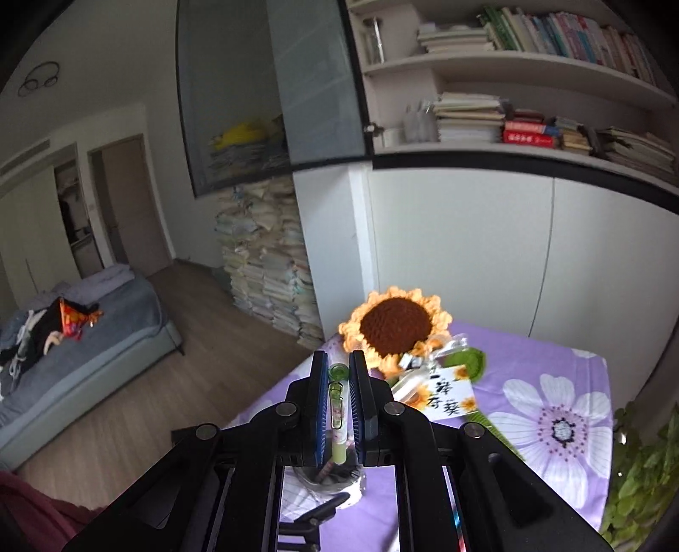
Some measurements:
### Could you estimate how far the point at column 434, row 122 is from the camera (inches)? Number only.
22.3

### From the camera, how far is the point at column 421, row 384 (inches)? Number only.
13.4

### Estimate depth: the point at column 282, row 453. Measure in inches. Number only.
2.7

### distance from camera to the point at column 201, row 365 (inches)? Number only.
49.5

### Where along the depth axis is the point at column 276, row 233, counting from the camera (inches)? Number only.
44.6

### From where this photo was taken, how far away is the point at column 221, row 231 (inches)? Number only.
57.5

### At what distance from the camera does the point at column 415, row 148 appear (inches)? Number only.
23.7

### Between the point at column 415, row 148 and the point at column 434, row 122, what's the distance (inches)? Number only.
3.9

